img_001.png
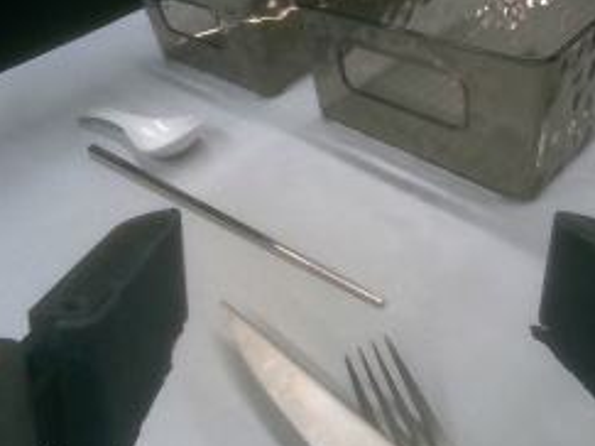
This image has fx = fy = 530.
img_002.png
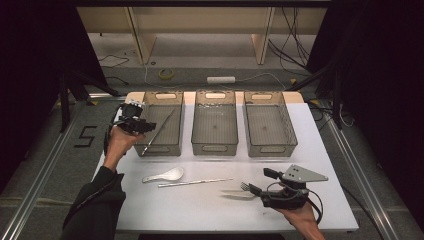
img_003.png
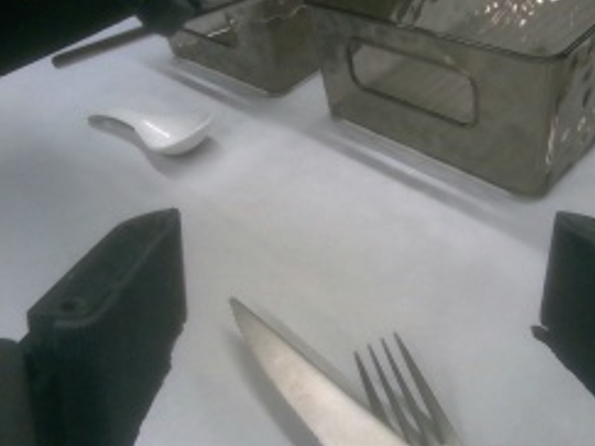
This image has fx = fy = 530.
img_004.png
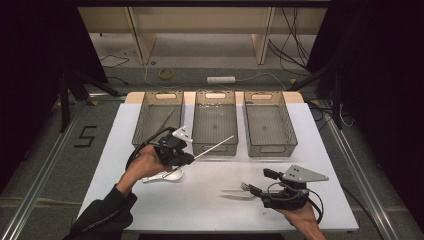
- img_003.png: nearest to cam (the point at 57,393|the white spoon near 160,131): The point at 57,393.
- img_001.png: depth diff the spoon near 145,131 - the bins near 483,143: 10.5 cm.
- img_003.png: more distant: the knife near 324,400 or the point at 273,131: The point at 273,131.
